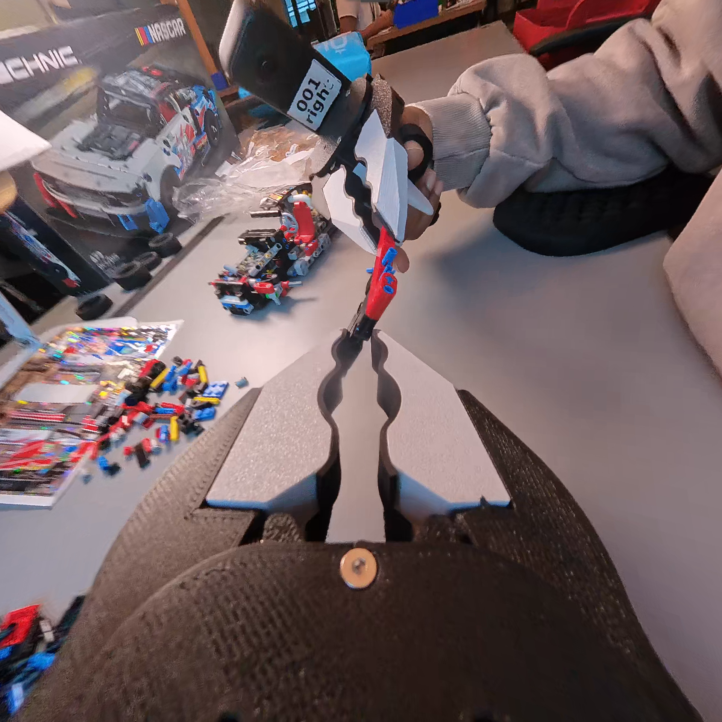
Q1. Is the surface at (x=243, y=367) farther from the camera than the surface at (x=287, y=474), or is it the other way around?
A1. The surface at (x=243, y=367)

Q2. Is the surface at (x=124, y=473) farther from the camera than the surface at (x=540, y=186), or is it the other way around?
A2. The surface at (x=540, y=186)

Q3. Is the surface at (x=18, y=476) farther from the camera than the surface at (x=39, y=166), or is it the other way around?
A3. The surface at (x=39, y=166)

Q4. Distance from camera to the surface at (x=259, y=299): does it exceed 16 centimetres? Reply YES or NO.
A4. YES

